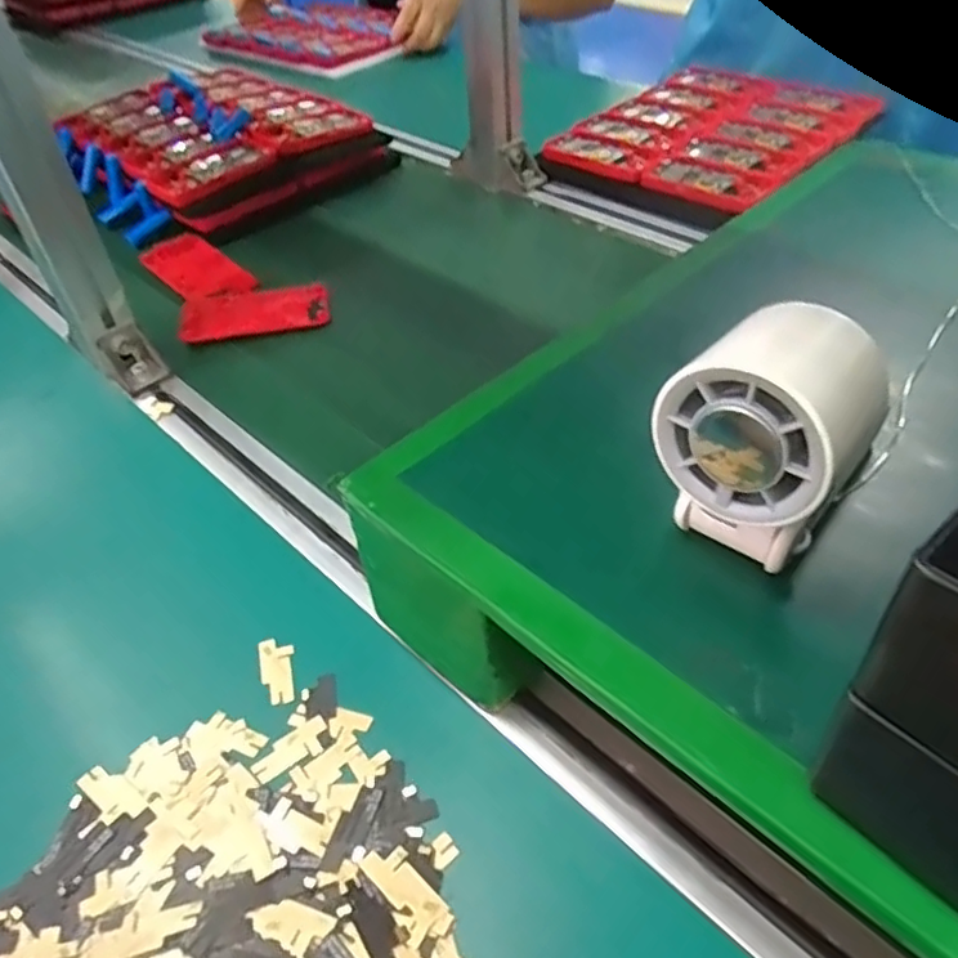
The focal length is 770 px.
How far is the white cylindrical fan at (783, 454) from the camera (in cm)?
28.1
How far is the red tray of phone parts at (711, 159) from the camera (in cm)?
83.1
